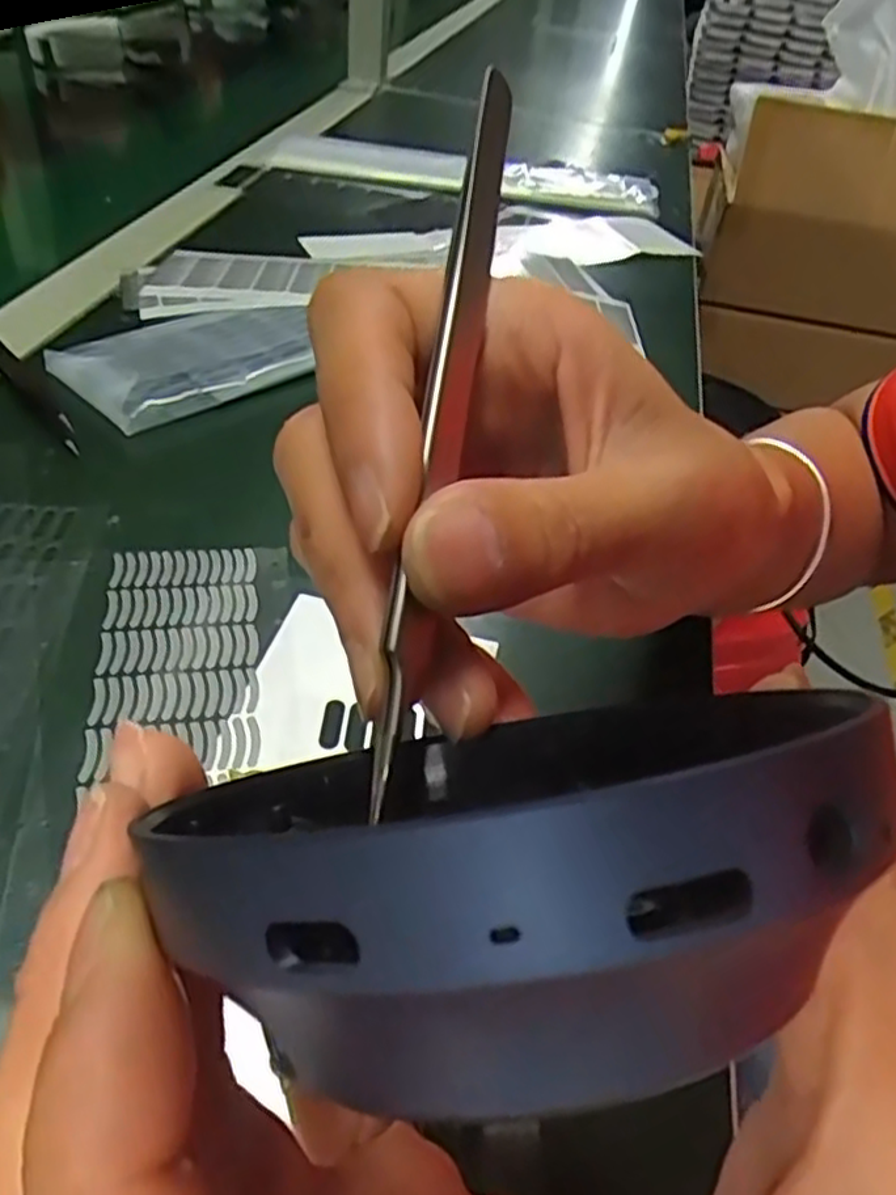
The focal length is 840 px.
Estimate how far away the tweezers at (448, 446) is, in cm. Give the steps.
Edges: (500, 80), (377, 822)
Physical size parallel to the image plane ≈ 13.5 cm
Apparent size = √((500 - 377)² + (822 - 80)²) = 752 px
Distance = focal length × physical size / apparent size = 840 × 13.5 / 752 = 15.1 cm
